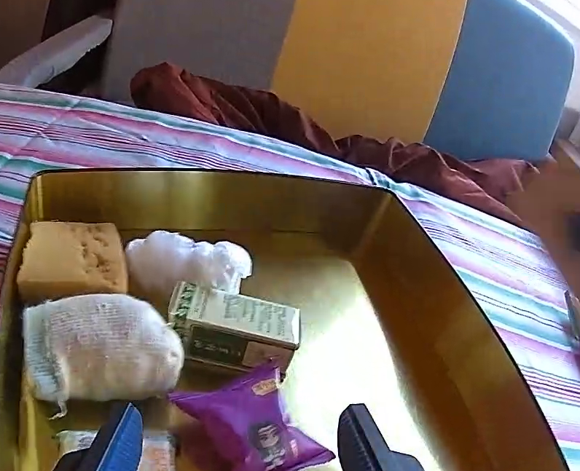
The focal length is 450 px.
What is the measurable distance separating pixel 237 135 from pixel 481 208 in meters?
0.33

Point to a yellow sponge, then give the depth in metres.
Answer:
(74, 257), 0.229 metres

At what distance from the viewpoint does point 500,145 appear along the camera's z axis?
40.97 inches

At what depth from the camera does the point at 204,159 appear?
0.42 metres

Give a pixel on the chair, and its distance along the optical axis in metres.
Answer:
(344, 17), 0.897 metres

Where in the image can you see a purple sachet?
[264,439]

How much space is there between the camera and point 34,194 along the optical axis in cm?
24.9

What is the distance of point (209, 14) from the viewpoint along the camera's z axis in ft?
2.87

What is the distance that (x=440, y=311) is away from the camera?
0.31 m

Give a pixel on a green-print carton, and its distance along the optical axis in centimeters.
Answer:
[242, 330], 22.6 centimeters

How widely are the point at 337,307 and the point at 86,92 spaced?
0.85 metres

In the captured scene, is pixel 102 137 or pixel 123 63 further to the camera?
pixel 123 63

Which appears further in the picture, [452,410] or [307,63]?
[307,63]

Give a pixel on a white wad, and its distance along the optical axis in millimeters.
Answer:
[191,257], 252 millimeters

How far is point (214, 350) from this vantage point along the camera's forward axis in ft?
0.74

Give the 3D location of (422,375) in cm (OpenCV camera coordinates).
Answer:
(9.3, 9.3, 28.6)

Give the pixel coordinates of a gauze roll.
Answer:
(96, 344)

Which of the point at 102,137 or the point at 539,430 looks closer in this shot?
the point at 539,430

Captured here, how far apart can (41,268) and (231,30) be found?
32.44 inches

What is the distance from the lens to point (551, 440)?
204 millimetres

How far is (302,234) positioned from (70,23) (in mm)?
906

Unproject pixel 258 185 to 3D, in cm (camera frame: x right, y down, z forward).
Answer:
(-2.3, -3.6, 32.4)

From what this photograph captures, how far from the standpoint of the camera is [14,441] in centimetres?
15.4
